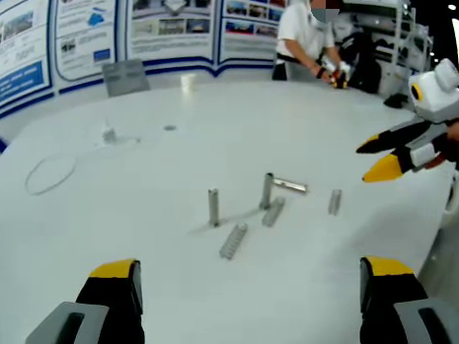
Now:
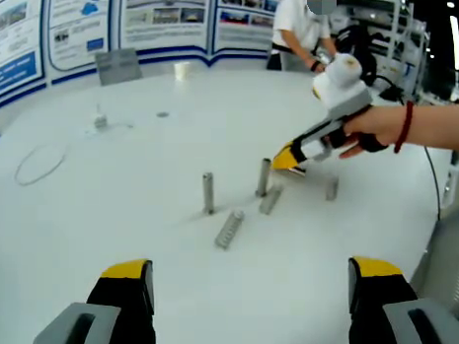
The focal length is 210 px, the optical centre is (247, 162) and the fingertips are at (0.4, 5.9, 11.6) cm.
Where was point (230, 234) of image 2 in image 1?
[234, 246]
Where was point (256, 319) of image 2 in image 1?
[258, 325]
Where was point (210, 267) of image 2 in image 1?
[214, 277]
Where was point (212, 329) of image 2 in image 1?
[214, 334]
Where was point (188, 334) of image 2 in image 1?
[189, 338]
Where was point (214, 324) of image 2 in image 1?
[216, 329]
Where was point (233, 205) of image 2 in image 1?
[237, 218]
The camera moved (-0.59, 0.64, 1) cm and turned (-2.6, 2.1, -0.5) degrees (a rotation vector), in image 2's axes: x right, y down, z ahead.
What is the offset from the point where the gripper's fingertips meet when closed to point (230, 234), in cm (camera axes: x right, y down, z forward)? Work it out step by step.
Same point in image 1: (234, 246)
Lens distortion: small
Without the rotation = (234, 246) rotated by (2.6, -2.1, 0.5) degrees = (226, 235)
Disparity in x = 226 - 230 = -4 px, too small to triangulate
Estimated depth: about 23.0 cm
Right of the camera: about -1.9 cm
Down from the camera: about 8.3 cm
From the fingertips = (right, down, depth) - fingertips = (-1.9, 8.3, 23.0) - (0.4, 5.9, 11.6) = (-2.3, 2.4, 11.4) cm
Between the fingers? no
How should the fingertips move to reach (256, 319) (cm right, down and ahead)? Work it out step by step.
Same point in image 1: (258, 325)
Lens distortion: too large to triangulate
Estimated depth: about 15.1 cm
Right of the camera: about 0.8 cm
Down from the camera: about 14.3 cm
From the fingertips = (right, down, depth) - fingertips = (0.8, 14.3, 15.1) - (0.4, 5.9, 11.6) = (0.4, 8.4, 3.5) cm
Between the fingers? no
